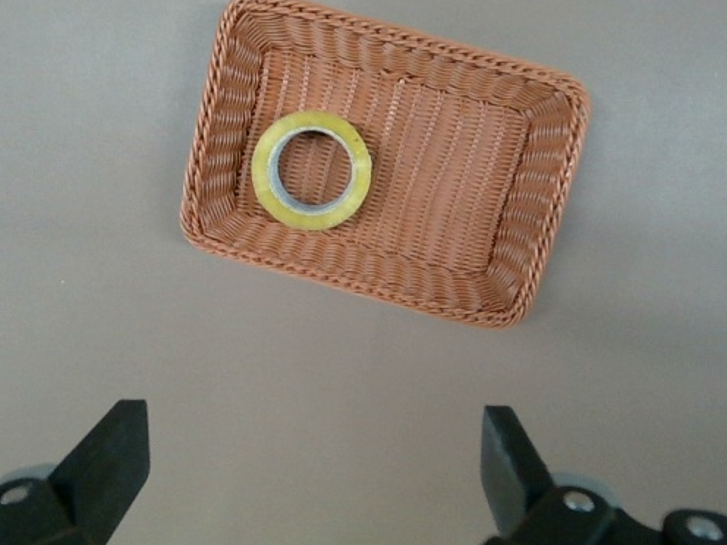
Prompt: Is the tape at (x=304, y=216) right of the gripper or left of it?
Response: left

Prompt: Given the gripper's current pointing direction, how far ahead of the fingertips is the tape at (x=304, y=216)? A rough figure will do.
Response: about 38 centimeters

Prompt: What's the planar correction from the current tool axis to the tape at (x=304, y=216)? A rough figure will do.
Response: 4 centimeters left, then 3 centimeters up

